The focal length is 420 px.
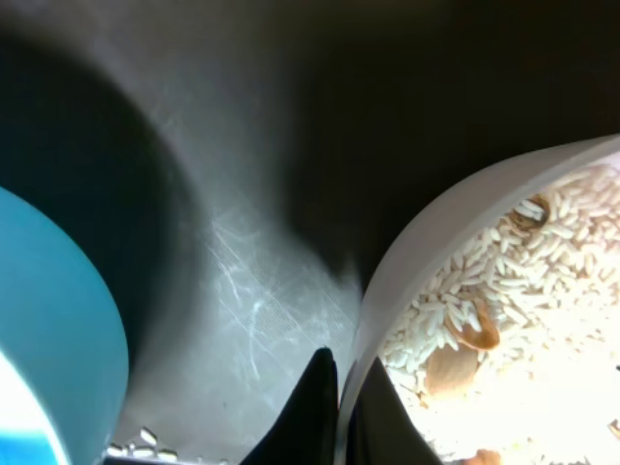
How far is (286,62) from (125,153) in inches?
1.81

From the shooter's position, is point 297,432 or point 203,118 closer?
point 297,432

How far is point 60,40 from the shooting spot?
3.92 inches

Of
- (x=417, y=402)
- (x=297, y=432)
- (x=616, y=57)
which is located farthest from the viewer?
(x=417, y=402)

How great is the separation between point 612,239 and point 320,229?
0.073 m

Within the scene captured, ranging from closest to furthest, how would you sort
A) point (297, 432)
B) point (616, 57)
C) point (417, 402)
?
point (297, 432) → point (616, 57) → point (417, 402)

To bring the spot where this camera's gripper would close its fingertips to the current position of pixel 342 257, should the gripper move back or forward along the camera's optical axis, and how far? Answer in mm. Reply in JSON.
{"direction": "forward", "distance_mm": 18}

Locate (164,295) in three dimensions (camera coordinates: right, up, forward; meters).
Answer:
(-0.040, -0.018, 0.121)

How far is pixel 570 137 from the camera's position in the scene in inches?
3.84

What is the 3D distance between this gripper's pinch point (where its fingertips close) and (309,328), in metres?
0.028

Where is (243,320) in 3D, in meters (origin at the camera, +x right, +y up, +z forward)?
(-0.019, -0.025, 0.122)

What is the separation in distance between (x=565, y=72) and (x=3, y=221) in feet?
0.427

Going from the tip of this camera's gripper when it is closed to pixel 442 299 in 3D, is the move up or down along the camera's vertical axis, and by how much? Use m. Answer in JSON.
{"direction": "up", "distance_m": 0.018}

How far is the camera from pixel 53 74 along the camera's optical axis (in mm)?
102

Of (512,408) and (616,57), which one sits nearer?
(616,57)

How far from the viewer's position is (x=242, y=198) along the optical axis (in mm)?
109

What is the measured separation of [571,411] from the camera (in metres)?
0.113

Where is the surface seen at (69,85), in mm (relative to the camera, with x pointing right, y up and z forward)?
(-57, 35, 103)

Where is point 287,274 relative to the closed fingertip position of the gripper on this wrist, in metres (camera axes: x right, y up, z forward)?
(-0.012, 0.023, 0.021)

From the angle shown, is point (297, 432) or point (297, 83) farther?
point (297, 83)

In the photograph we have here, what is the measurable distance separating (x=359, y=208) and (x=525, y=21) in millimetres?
57

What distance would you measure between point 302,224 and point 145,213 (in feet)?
0.136

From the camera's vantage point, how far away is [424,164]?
10.3 cm

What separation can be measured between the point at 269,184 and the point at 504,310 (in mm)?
69

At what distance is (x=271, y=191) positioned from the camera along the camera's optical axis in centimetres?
10.8

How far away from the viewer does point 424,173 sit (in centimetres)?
10.4

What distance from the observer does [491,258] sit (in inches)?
3.97
